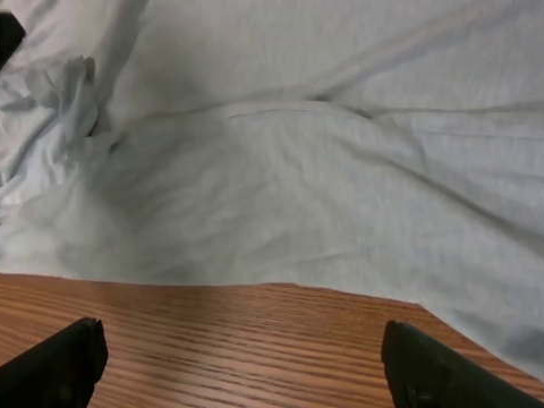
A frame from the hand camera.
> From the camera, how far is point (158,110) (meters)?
0.27
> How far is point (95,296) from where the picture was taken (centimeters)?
30
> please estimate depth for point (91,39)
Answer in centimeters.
29
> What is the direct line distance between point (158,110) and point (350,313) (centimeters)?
20
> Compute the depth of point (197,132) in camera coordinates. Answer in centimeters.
26
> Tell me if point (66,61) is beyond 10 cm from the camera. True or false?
true
